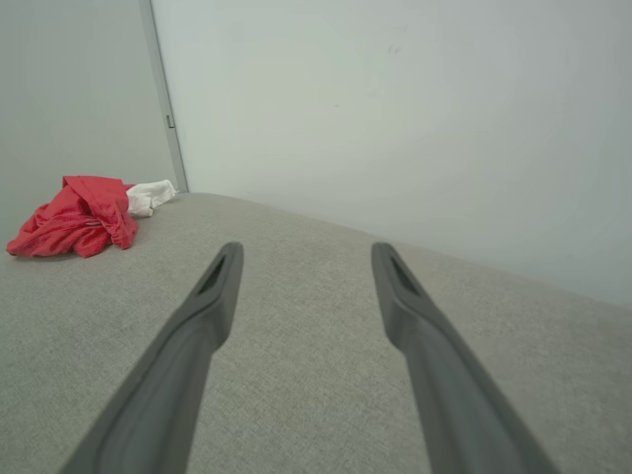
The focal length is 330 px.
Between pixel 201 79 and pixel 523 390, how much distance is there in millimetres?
884

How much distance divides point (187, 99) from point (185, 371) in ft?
3.07

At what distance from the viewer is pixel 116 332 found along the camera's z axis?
28.3 centimetres

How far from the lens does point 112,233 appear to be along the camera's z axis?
1.357ft

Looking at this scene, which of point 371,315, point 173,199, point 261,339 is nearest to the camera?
point 261,339

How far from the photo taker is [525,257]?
52.8 cm

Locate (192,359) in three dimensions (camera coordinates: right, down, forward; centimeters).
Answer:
(-2.9, 2.8, 7.3)

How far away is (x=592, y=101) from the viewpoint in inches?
16.28

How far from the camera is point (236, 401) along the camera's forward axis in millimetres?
223

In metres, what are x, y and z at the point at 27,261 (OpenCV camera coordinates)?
(-0.390, 0.033, 0.405)

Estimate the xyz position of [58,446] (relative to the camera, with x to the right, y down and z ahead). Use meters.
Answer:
(-0.173, 0.141, 0.200)

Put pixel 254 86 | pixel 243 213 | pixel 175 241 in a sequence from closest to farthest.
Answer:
pixel 175 241, pixel 243 213, pixel 254 86

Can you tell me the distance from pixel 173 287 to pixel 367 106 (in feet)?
1.50

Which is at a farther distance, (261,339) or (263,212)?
(263,212)

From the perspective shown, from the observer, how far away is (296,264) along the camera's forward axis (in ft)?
1.26

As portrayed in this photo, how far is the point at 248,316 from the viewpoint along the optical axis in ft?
0.98

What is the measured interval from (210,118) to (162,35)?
259 mm

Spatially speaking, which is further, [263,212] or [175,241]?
[263,212]

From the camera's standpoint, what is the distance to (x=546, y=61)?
1.397 feet

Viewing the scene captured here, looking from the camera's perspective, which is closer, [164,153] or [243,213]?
[243,213]

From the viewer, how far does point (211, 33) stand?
724 mm

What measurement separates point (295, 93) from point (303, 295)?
0.49 m

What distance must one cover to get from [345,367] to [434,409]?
0.20 meters
